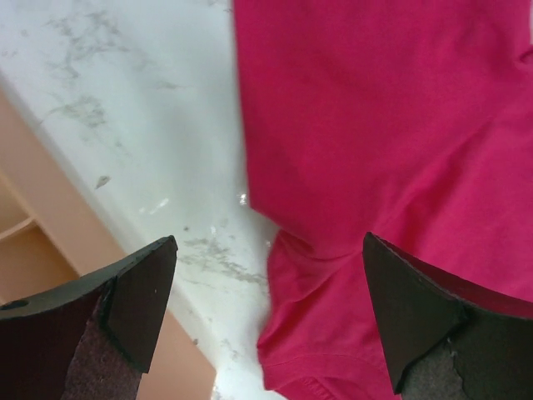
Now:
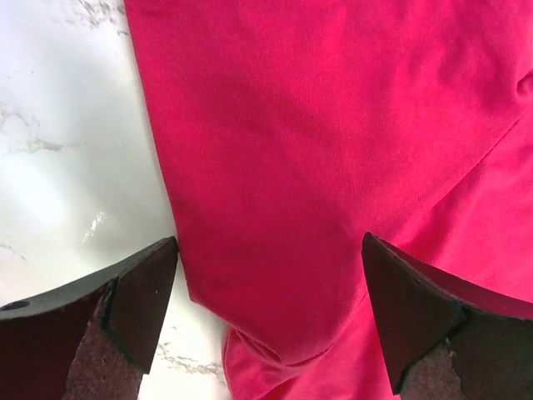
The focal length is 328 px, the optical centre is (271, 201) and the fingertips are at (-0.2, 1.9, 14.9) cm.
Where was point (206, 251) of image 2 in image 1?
[264, 172]
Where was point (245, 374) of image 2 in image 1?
[284, 279]
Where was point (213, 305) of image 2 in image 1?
[266, 211]
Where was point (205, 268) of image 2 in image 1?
[262, 185]
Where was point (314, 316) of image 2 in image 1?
[342, 227]
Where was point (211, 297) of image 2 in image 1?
[265, 204]
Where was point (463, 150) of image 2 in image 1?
[475, 109]
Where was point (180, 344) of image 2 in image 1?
[235, 252]
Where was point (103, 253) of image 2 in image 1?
[193, 169]
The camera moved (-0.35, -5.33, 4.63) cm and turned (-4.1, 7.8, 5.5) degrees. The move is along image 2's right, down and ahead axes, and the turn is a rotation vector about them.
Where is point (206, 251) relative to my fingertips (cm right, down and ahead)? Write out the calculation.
Same point in image 1: (264, 172)
Lens distortion: small
Corrected for the turn = (264, 172) rotated by (4.1, -7.8, -5.5) degrees = (215, 151)
Disparity in y = 151 − 251 = -100 px
Pixels from centre = 151 − 201 = -50 px
Depth = (focal length × move down − pixels from centre × move ahead) ÷ disparity = (328 × (-5.33) − (-50) × 4.63) ÷ (-100) = (-1748.24 − (-231.5)) ÷ (-100) = -1516.74 ÷ (-100) = 15.2 cm
Right of the camera = (x − centre x) × depth ÷ focal length = (206 − 271) × 15.2 ÷ 328 = -3.0 cm
Down from the camera = (y − centre y) × depth ÷ focal length = (251 − 201) × 15.2 ÷ 328 = 2.3 cm
From the fingertips = (right, down, depth) − fingertips = (-3.0, 2.3, 15.2) − (-0.2, 1.9, 14.9) = (-2.8, 0.4, 0.3) cm
If I closed now, would that point be between the fingertips? maybe
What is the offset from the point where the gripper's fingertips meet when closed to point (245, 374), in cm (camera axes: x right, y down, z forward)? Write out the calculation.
Same point in image 1: (284, 279)
Lens distortion: small
Corrected for the turn = (284, 279) rotated by (4.1, -7.8, -5.5) degrees = (246, 255)
Disparity in y = 255 − 374 = -119 px
Pixels from centre = 255 − 201 = 54 px
Depth = (focal length × move down − pixels from centre × move ahead) ÷ disparity = (328 × (-5.33) − 54 × 4.63) ÷ (-119) = (-1748.24 − 250.02) ÷ (-119) = -1998.26 ÷ (-119) = 16.8 cm
Right of the camera = (x − centre x) × depth ÷ focal length = (245 − 271) × 16.8 ÷ 328 = -1.3 cm
Down from the camera = (y − centre y) × depth ÷ focal length = (374 − 201) × 16.8 ÷ 328 = 8.9 cm
From the fingertips = (right, down, depth) − fingertips = (-1.3, 8.9, 16.8) − (-0.2, 1.9, 14.9) = (-1.1, 7.0, 1.9) cm
If I closed now, would that point be between the fingertips? no
